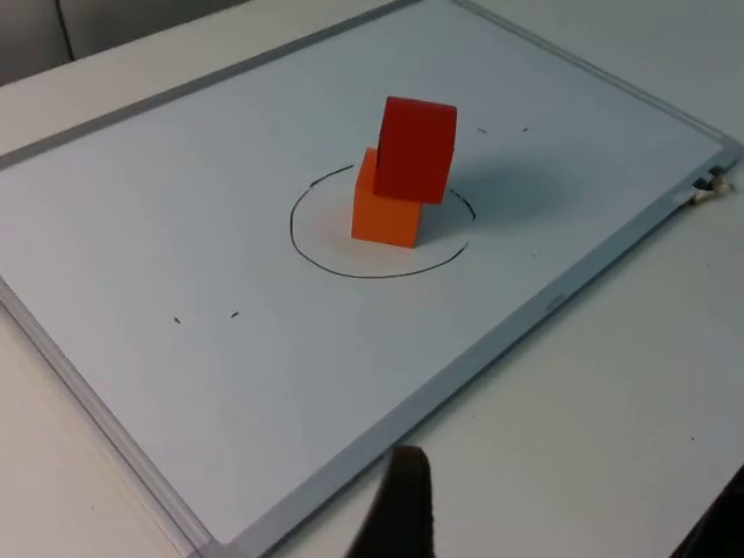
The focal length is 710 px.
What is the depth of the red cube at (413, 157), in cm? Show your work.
Actual span: about 6.7 cm
Edges: (407, 199), (423, 101)
Span in pixels = sqrt((423 - 407)^2 + (199 - 101)^2) = 99 px
Distance = focal length * actual span / span in pixels = 710 * 6.7 / 99 = 48.1 cm
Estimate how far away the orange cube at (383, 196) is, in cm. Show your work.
Actual span: about 4.8 cm
Edges: (354, 191), (420, 203)
Span in pixels = sqrt((420 - 354)^2 + (203 - 191)^2) = 67 px
Distance = focal length * actual span / span in pixels = 710 * 4.8 / 67 = 50.9 cm
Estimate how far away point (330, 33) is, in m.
0.75
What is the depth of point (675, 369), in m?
0.49
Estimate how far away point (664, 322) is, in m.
0.52
